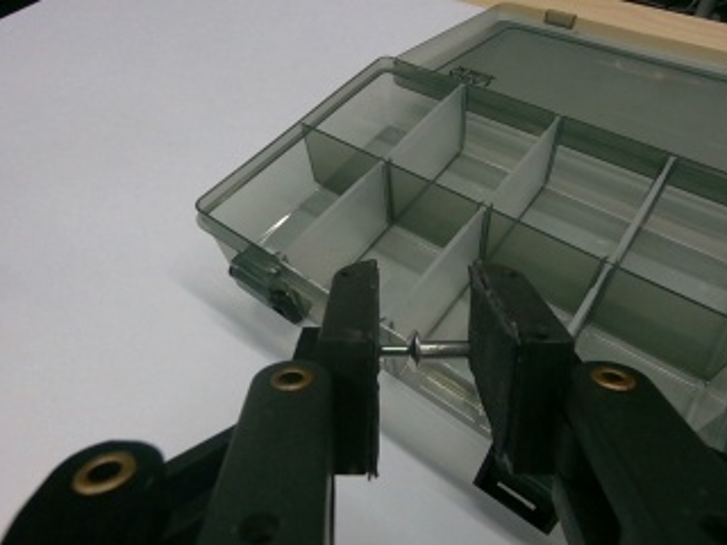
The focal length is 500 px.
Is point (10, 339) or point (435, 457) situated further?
point (10, 339)

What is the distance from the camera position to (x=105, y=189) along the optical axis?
0.908 ft

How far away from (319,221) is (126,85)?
23.6 centimetres

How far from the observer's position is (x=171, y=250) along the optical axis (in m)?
0.245

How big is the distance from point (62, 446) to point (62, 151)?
0.191 meters

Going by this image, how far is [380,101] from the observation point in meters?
0.265

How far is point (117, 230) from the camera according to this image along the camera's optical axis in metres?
0.257

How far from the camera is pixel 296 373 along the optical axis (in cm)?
6.3

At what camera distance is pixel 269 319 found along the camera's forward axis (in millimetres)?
214

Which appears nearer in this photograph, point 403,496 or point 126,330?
point 403,496

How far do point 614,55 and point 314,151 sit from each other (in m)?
0.196

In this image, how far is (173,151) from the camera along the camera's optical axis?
0.957 feet

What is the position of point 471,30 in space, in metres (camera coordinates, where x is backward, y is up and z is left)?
(-0.309, 0.153, -0.068)

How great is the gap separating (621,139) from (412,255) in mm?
99

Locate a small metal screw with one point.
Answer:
(432, 350)

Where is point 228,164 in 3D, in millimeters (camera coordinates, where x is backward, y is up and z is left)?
(-279, 60, 75)

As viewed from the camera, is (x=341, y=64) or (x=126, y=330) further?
(x=341, y=64)

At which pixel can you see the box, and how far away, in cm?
(244, 214), 22.1 cm

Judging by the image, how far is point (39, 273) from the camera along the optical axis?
0.245m
